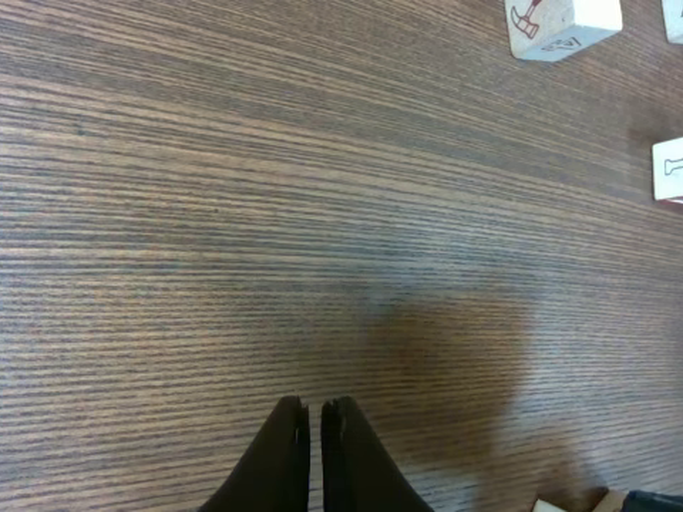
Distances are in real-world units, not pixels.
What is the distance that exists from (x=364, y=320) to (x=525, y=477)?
0.337 feet

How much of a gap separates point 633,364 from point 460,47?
175 mm

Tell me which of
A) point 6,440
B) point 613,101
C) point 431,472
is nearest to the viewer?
point 6,440

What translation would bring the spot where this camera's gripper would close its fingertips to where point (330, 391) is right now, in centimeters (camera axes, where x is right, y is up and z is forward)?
(0.1, -1.1, 5.6)

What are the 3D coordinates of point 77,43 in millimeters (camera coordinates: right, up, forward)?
(-71, 57, 120)

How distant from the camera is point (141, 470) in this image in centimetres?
12.2

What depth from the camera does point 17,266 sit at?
11.1 centimetres

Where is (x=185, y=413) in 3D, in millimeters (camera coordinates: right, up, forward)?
(-44, -44, 128)

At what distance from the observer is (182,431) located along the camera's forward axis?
0.419ft

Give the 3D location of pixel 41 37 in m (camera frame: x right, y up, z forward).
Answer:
(-0.078, 0.057, 0.116)

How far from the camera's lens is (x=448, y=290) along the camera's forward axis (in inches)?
6.98

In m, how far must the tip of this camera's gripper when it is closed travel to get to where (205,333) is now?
0.052

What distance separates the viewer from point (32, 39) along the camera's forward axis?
0.376ft

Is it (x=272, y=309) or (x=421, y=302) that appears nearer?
(x=272, y=309)

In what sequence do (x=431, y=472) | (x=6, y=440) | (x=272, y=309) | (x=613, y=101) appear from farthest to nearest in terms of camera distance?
(x=613, y=101) > (x=431, y=472) > (x=272, y=309) > (x=6, y=440)

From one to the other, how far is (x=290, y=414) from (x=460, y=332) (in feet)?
0.363

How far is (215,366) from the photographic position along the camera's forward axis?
0.437 feet

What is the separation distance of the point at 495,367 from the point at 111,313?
5.63 inches

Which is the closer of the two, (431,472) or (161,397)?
(161,397)

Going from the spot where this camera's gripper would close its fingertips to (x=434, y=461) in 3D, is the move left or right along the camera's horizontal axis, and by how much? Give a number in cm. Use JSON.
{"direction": "right", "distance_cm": 3.9}

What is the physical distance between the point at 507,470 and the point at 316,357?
100mm

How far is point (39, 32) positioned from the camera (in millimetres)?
116

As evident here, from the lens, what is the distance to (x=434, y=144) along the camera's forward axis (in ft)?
0.584

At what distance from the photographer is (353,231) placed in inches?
6.23

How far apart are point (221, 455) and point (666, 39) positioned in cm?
31.3

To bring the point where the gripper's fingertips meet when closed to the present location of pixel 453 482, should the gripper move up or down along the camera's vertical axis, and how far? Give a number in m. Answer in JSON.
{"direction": "down", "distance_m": 0.051}
